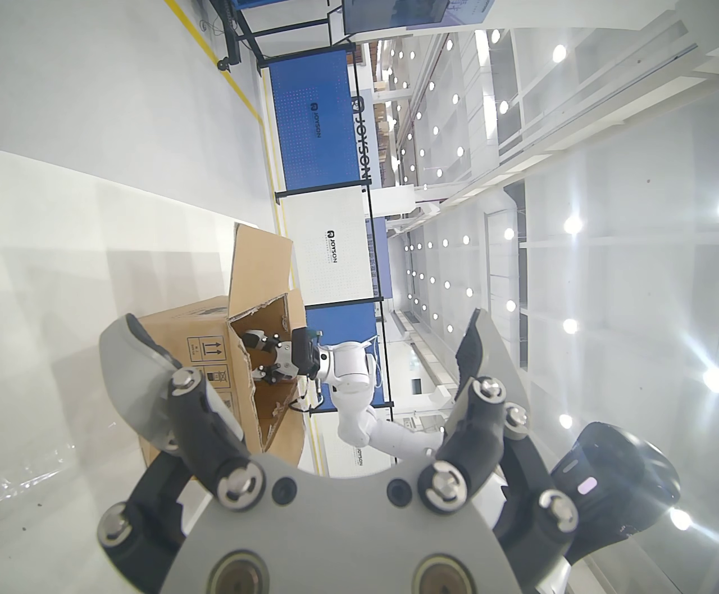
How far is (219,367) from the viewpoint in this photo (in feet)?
1.128

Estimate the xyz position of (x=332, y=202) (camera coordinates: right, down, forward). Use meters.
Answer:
(-0.125, -1.169, 3.152)

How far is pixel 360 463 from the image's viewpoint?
3.657m

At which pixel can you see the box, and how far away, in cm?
[197,337], 33.9 cm

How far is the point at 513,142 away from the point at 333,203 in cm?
325.7

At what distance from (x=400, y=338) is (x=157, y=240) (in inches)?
265.90

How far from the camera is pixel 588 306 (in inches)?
136.07

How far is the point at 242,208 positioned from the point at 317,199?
44.49 inches

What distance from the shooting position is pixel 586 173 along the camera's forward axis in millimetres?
3208

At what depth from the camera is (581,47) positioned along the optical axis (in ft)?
8.938

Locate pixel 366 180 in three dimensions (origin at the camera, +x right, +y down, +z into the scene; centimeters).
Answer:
(26.4, -138.6, 306.4)

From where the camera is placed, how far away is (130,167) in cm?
112.6

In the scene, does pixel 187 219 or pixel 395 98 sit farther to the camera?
pixel 395 98

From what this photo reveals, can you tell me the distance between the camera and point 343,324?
3.431 meters

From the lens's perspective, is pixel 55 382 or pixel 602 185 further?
pixel 602 185

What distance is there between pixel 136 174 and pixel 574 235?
4707 millimetres

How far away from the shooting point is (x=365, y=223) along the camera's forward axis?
316.4 centimetres

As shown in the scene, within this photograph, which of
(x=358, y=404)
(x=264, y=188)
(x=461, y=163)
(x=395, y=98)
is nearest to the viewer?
(x=358, y=404)
